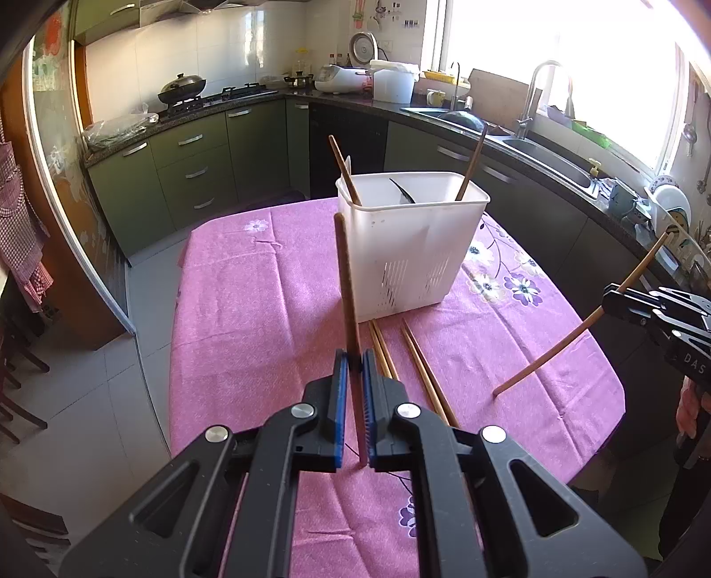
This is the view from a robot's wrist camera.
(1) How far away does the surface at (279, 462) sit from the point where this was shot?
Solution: 5.8 centimetres
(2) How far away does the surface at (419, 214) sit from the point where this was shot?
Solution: 21.9 centimetres
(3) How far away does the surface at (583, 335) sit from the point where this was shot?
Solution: 31.5 centimetres
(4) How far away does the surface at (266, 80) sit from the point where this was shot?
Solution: 157.4 centimetres
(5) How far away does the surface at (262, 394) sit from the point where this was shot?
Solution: 25.5 centimetres
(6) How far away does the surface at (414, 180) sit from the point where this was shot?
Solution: 26.1 centimetres
